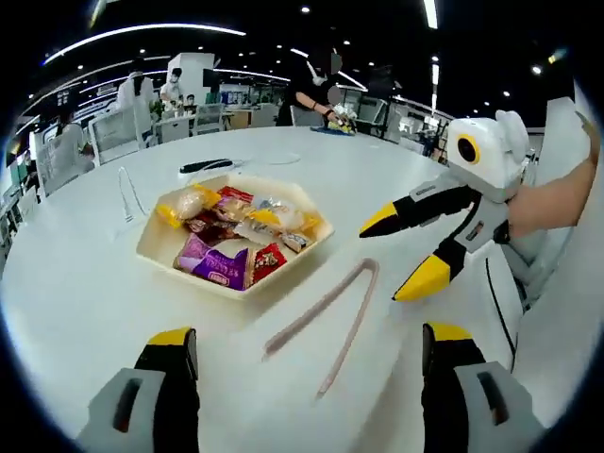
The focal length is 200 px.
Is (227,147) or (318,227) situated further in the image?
(227,147)

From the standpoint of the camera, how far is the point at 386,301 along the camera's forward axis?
175mm

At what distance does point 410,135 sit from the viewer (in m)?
4.634

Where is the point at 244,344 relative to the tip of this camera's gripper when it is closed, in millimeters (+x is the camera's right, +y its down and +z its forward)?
(-42, 29, 1)

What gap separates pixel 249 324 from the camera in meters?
0.140

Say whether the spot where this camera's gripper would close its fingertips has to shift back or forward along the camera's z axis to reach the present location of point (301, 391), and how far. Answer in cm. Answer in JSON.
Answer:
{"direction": "back", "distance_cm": 2.1}

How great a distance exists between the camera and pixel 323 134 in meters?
1.077

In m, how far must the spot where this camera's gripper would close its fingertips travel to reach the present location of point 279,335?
0.033

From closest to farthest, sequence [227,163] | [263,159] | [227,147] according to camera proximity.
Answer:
[227,163] < [263,159] < [227,147]

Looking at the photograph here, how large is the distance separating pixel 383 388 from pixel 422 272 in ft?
0.307

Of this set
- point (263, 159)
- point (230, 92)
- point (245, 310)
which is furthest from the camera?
point (230, 92)

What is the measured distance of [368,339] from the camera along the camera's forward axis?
0.141 m

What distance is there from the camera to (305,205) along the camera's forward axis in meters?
0.247

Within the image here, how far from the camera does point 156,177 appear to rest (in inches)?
13.09

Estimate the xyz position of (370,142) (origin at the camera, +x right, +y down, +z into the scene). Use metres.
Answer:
(0.414, -0.595, 1.139)

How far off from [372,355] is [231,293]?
117mm

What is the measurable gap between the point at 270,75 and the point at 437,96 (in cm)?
441.6

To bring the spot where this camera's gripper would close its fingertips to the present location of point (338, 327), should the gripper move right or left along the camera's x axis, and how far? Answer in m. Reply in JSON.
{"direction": "right", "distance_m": 0.029}

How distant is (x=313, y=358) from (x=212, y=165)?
397 millimetres

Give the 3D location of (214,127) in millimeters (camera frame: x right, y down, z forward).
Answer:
(-1325, -1563, 2375)

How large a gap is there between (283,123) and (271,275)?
1532 millimetres

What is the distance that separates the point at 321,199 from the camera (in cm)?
32.8

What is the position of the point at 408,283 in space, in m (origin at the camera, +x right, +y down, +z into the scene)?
(0.078, 0.037, 0.136)

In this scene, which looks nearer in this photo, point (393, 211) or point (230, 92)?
point (393, 211)

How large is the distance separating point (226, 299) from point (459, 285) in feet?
0.900

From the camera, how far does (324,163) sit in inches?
20.17

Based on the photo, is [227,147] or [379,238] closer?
[379,238]
